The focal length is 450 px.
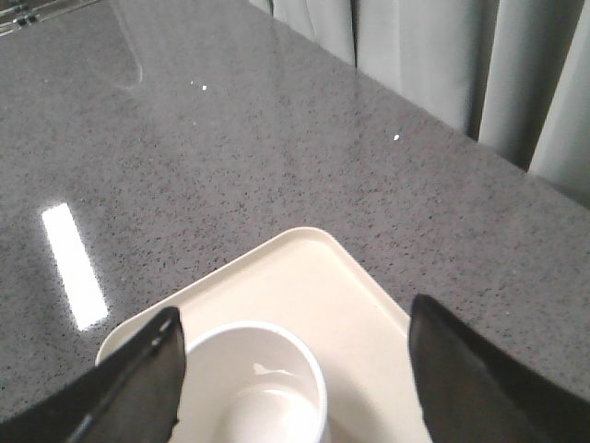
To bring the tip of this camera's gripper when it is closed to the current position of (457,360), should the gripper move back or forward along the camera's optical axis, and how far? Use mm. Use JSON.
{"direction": "back", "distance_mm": 30}

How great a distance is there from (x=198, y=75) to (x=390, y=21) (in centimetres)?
28.2

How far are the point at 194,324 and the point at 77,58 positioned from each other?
1.871 feet

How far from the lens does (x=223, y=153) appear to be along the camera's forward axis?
0.53 m

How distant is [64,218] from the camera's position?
49.1 cm

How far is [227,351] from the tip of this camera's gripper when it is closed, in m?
0.18

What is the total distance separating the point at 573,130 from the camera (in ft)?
1.33

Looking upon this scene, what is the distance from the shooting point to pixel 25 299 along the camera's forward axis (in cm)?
42.3

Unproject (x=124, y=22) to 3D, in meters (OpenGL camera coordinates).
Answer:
(-0.299, 0.336, -0.819)

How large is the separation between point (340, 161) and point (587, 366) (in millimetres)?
285

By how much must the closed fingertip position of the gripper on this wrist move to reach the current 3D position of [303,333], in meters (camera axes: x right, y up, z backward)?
(0.006, -0.065, -0.243)

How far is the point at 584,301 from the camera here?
1.147ft

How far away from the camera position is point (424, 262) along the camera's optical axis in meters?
0.39

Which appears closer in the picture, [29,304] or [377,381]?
[377,381]

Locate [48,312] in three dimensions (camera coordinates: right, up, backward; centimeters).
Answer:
(-21.8, -9.1, -40.9)

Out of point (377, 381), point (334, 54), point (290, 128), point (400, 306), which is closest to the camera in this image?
point (377, 381)

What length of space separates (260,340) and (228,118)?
363 millimetres

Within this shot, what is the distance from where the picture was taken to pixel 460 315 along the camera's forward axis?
35.5 cm

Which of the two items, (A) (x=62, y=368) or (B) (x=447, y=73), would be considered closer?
(A) (x=62, y=368)

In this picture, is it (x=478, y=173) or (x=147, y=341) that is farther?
(x=478, y=173)

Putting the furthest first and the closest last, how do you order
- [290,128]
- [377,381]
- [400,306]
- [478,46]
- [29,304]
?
[290,128], [478,46], [29,304], [400,306], [377,381]

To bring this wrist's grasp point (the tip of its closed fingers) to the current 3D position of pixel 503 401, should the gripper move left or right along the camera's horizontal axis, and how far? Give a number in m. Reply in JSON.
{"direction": "right", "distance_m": 0.029}

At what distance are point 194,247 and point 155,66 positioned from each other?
0.38 meters

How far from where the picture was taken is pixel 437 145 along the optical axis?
49.0 cm

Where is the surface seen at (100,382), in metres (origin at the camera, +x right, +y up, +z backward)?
(-0.033, -0.029, -0.079)

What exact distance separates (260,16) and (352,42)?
230 millimetres

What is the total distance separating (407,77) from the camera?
1.762ft
